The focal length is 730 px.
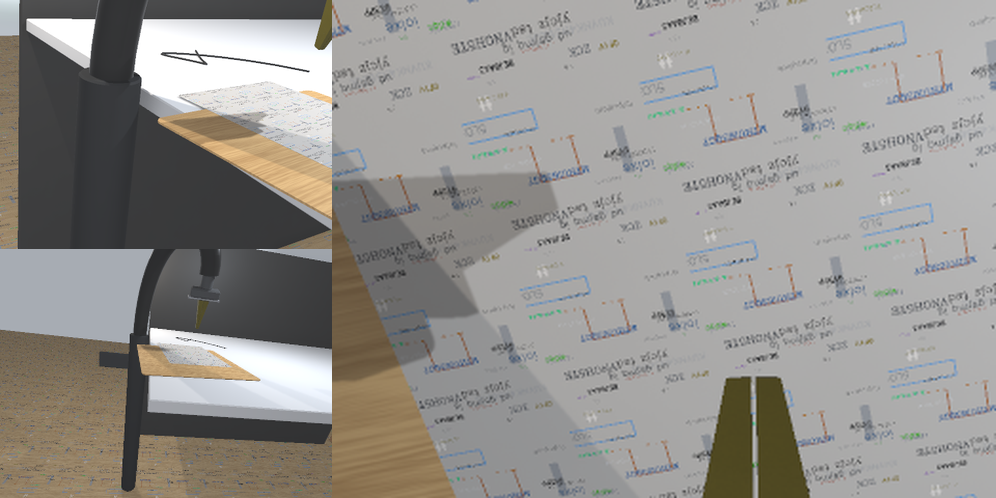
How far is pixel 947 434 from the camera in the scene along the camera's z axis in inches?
9.66

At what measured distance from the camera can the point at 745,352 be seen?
0.793 ft

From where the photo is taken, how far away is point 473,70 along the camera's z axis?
0.217 meters

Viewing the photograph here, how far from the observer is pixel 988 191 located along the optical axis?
213 mm

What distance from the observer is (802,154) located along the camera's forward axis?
21.6 cm

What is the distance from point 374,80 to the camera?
0.222 meters

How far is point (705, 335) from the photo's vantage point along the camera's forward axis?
9.48 inches

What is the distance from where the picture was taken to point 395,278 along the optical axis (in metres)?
0.245

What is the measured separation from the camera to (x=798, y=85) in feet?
0.683
